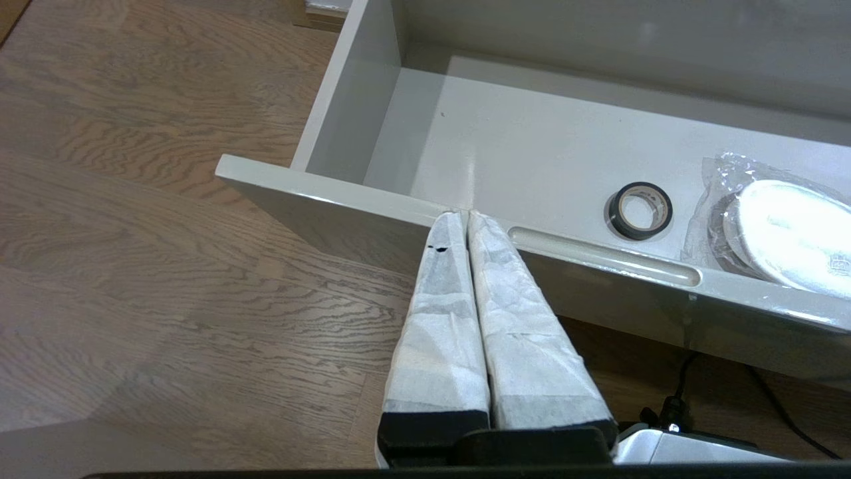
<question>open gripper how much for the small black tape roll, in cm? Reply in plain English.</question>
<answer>About 6.9 cm, judging by the image.</answer>
